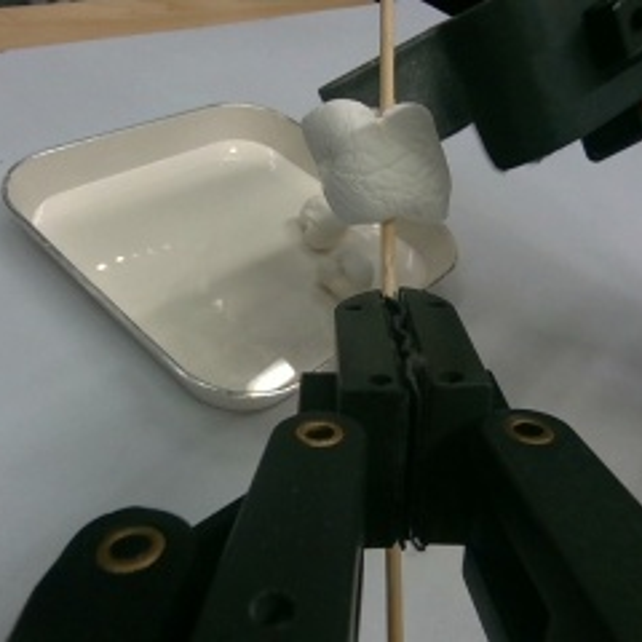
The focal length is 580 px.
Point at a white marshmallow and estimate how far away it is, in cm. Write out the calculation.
Location: (378, 153)
Edge pixels: (317, 162), (446, 158)
Span in the image = √((446 − 317)² + (162 − 158)²) = 129 px
Actual span ≈ 3.1 cm
Distance from the camera = focal length × actual span ÷ span in the image = 580 × 3.1 ÷ 129 = 13.9 cm
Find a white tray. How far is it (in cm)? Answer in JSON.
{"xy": [159, 204], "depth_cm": 26.0}
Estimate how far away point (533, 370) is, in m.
0.250
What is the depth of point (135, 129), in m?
0.266
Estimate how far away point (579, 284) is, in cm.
30.3
